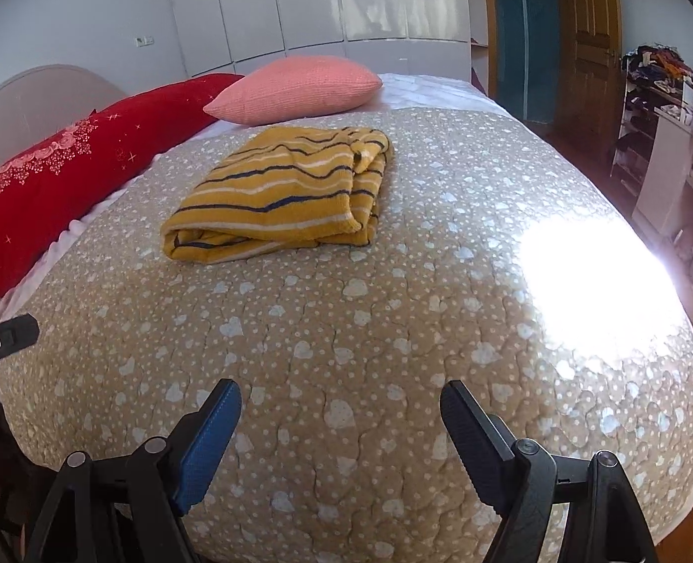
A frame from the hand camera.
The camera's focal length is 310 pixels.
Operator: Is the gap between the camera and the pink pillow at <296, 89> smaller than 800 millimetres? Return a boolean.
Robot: True
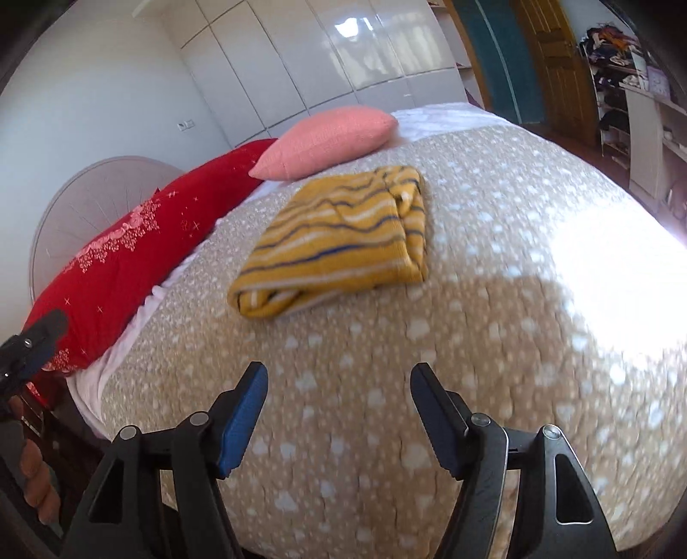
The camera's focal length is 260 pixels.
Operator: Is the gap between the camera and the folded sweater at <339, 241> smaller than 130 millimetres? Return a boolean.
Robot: False
